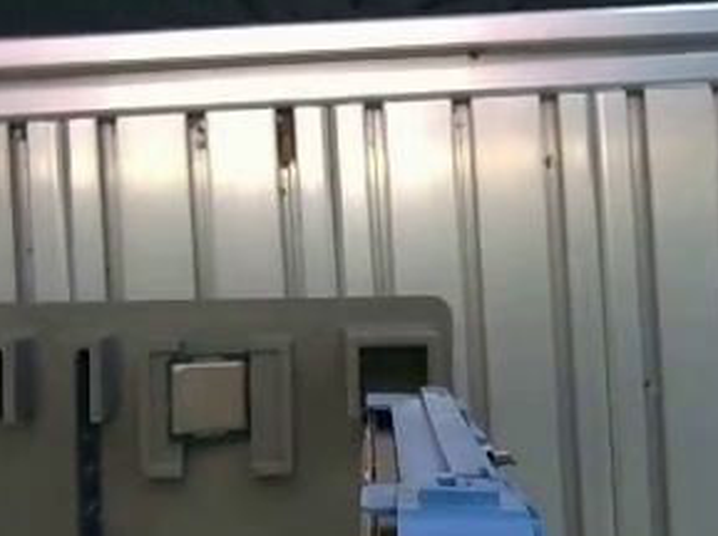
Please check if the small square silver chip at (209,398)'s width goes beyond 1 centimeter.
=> yep
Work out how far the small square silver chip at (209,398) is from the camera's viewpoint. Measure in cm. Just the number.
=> 42.2
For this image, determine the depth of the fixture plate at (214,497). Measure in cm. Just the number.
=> 43.1
